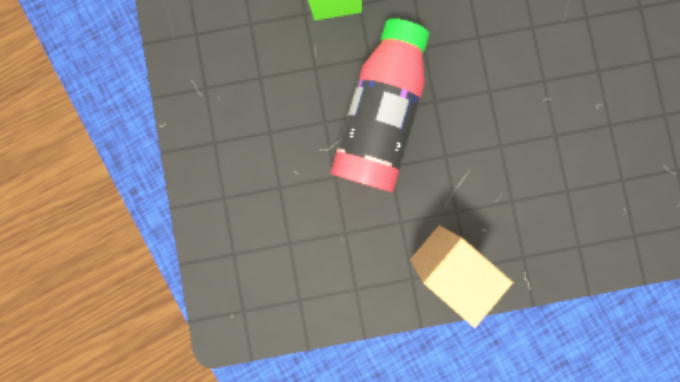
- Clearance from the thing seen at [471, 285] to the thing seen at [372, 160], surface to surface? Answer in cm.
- 4.0 cm
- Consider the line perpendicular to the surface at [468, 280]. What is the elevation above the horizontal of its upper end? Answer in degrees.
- 90 degrees
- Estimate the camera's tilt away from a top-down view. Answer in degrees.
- 3 degrees
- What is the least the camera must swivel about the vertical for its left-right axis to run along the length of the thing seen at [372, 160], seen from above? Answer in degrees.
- 73 degrees
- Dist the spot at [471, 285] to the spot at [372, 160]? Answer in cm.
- 9.8 cm
